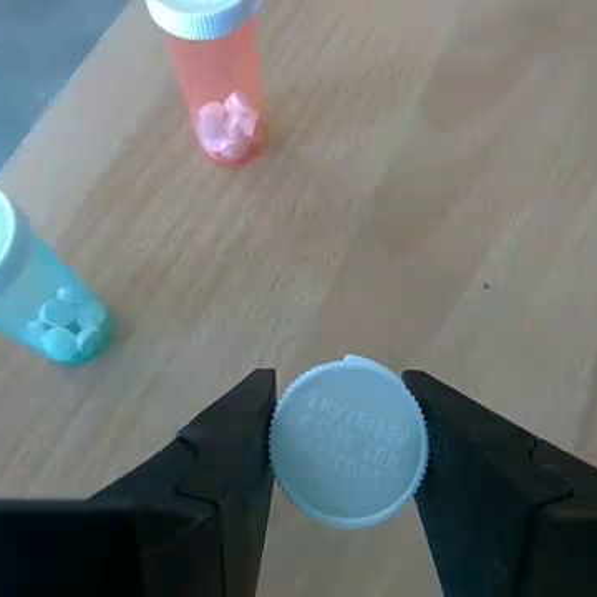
How far from the camera would you say the white-capped bottle is? Roughly is fine. -> 8 centimeters.
Width of the white-capped bottle please. Roughly is fine. -> 3 centimeters.
